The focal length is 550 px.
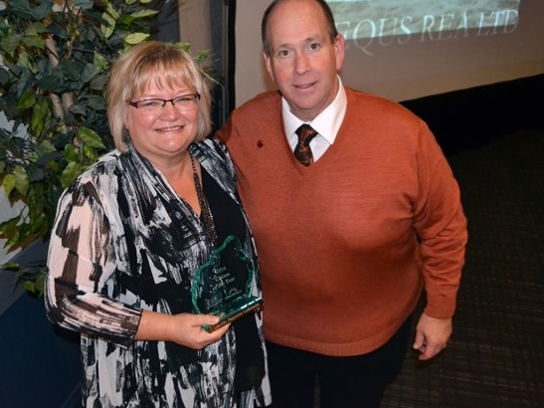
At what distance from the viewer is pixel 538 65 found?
5.46 meters

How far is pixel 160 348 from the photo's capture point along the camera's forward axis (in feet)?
4.60

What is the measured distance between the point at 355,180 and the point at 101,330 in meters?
0.71

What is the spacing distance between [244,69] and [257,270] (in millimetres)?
2024

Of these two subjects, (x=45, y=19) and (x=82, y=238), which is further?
(x=45, y=19)

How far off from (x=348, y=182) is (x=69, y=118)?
2.55 ft

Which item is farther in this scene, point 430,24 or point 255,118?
point 430,24

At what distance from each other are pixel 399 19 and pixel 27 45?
11.2ft

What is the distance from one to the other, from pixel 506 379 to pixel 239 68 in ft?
7.18

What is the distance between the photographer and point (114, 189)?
1.26 metres

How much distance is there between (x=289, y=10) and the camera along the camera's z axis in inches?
54.2

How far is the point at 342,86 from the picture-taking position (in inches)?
58.0

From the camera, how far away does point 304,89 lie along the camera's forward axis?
1.38m

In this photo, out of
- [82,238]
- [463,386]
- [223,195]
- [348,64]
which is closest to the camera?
[82,238]

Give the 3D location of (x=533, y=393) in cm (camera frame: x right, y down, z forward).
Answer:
(122, 88, 257)

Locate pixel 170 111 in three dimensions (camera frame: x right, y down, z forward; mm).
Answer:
(-240, -217, 1283)

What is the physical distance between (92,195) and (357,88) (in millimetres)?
3299

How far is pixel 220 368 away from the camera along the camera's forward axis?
1.50 meters

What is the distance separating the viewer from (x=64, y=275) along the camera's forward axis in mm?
1215

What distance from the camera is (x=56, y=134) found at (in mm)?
1490

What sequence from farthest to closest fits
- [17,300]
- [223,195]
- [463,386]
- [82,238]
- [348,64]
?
[348,64]
[463,386]
[17,300]
[223,195]
[82,238]

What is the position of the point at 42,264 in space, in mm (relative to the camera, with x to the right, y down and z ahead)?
(-802, 210, 1893)

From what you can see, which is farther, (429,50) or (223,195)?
(429,50)
